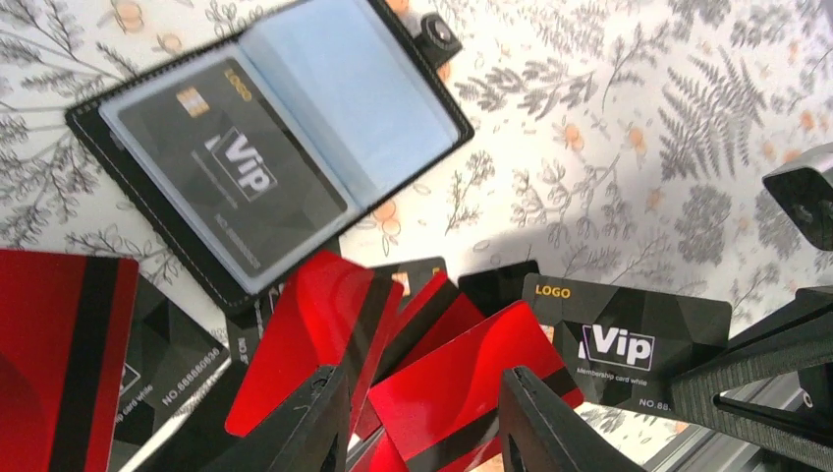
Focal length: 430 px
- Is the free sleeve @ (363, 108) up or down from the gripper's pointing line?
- up
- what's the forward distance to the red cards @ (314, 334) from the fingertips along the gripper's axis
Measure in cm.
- 8.4 cm
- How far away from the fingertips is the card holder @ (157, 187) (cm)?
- 14.3 cm
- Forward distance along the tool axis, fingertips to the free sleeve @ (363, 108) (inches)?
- 5.5 in
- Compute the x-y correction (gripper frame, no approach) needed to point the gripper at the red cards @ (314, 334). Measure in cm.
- left: 5.0 cm and down: 5.1 cm
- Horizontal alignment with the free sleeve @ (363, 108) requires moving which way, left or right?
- left
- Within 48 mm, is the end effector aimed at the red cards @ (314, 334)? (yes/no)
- no
